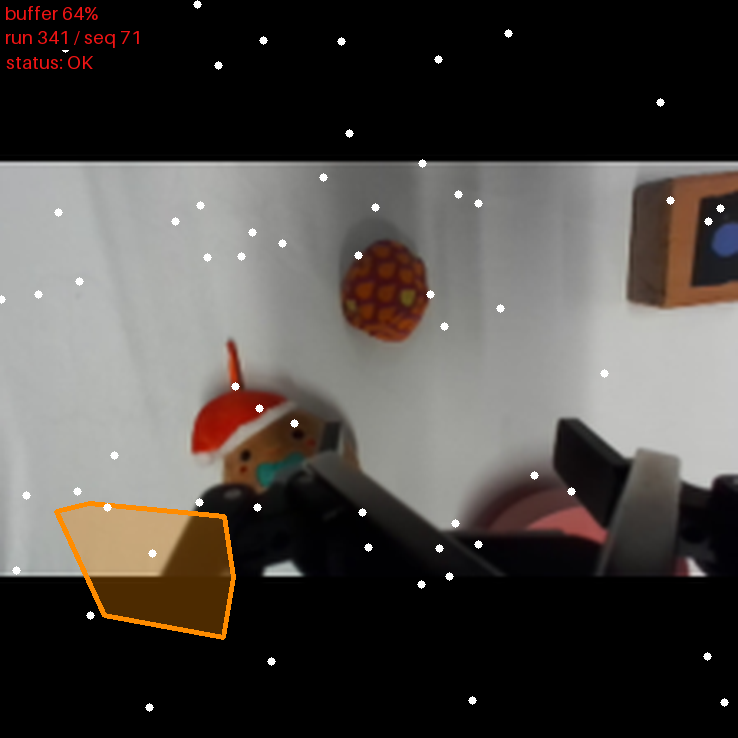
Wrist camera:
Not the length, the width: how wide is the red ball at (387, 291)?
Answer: ~5.7 cm
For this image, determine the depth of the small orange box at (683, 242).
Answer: ~27.7 cm
